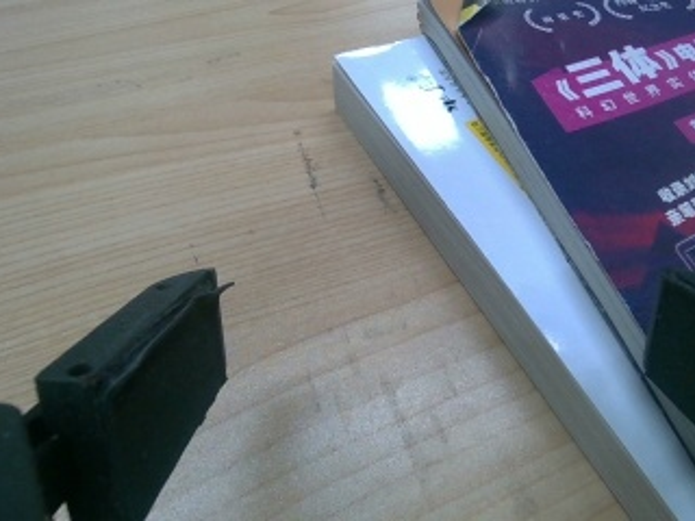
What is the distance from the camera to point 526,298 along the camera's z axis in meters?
0.115

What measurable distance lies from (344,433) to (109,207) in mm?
109

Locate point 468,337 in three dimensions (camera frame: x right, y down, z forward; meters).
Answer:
(0.034, 0.022, 0.131)

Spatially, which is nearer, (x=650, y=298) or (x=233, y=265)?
(x=650, y=298)

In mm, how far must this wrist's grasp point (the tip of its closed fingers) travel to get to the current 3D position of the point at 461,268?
29

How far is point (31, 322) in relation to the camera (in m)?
0.143

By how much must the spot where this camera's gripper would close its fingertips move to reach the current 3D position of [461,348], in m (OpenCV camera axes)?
(0.014, 0.017, 0.017)

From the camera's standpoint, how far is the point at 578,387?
0.104 m

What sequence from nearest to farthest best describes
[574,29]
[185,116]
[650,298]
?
1. [650,298]
2. [574,29]
3. [185,116]

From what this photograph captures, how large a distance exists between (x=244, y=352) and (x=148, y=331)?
0.217ft

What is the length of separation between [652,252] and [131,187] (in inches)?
6.39

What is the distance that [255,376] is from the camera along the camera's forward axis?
0.130m

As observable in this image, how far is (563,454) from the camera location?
0.372 feet

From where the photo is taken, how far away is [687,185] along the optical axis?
0.124 metres

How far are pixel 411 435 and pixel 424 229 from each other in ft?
0.206

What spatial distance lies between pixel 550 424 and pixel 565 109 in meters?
0.092

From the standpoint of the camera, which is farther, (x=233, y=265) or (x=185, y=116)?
(x=185, y=116)

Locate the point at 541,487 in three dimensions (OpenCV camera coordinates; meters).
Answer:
(0.047, 0.055, 0.110)

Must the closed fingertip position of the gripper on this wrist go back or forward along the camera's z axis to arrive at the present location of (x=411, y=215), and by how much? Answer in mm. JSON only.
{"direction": "forward", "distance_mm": 42}

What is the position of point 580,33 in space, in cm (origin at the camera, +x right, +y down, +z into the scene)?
(8.2, -8.0, 15.9)

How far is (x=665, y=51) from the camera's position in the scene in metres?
0.154

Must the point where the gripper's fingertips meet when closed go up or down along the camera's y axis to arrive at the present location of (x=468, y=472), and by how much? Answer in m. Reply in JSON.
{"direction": "down", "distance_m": 0.044}

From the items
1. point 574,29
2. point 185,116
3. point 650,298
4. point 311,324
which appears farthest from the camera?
point 185,116

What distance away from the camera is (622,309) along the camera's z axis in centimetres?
10.6

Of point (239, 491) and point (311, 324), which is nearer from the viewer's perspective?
point (239, 491)

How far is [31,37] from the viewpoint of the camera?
0.216 meters

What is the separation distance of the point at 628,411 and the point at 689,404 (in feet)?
0.083
